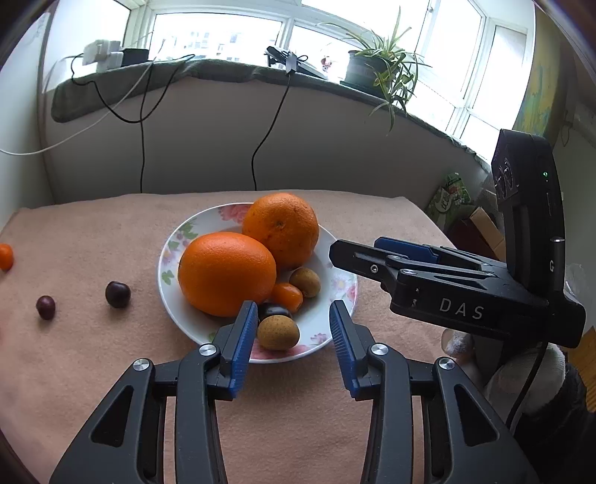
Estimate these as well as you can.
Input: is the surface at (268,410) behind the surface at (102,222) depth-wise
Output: No.
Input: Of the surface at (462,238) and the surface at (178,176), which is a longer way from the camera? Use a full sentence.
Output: Comparing the surface at (178,176) and the surface at (462,238), the more distant object is the surface at (462,238).
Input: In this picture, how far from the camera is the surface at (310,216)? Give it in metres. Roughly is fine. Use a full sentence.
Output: The photo places the surface at (310,216) at a depth of 0.21 m.
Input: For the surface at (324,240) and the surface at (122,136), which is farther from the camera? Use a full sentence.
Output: Between the surface at (122,136) and the surface at (324,240), the one that lies farther from the camera is the surface at (122,136).
